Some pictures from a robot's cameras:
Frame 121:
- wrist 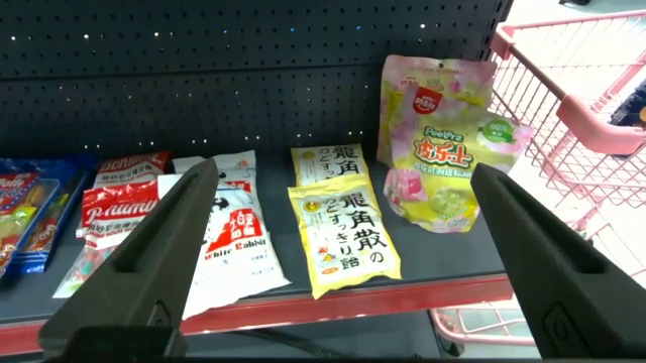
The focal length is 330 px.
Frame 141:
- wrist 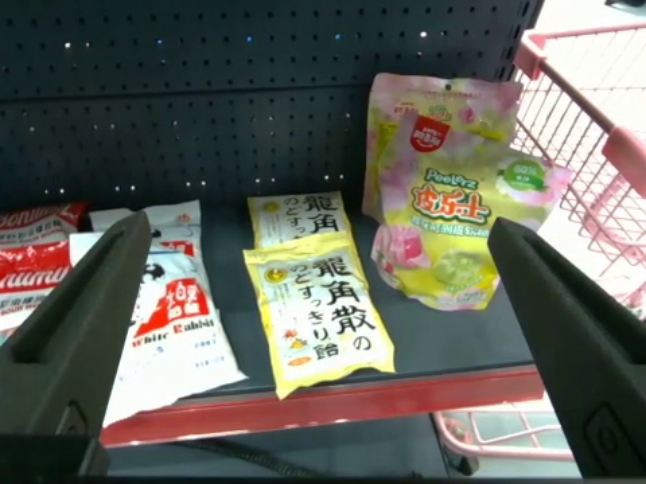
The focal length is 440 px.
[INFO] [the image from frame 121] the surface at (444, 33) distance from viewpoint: 50 cm
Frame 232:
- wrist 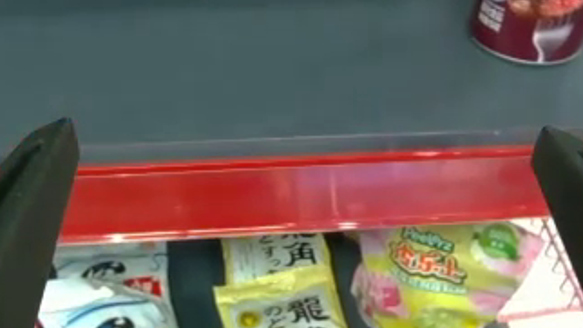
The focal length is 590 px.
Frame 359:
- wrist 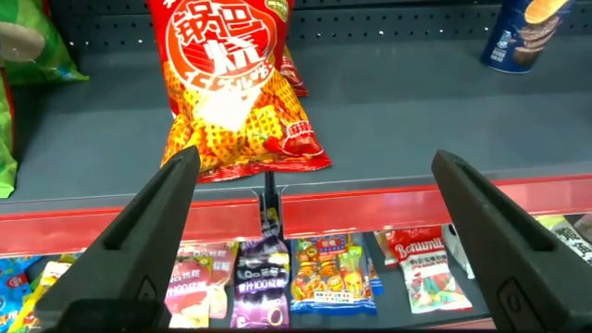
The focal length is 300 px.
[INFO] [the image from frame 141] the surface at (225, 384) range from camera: 43 cm
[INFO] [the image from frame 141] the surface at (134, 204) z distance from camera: 59 cm
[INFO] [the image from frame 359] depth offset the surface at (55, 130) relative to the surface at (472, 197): 22 cm
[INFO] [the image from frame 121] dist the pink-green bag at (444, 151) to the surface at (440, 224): 12 cm
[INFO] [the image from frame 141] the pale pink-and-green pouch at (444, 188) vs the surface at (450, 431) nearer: the pale pink-and-green pouch at (444, 188)
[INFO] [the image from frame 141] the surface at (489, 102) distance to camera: 51 cm
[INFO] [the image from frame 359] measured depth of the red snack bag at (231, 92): 23 cm
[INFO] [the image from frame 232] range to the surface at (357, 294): 68 cm
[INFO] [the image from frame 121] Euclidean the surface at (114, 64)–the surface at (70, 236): 26 cm
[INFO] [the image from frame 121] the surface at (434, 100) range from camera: 45 cm
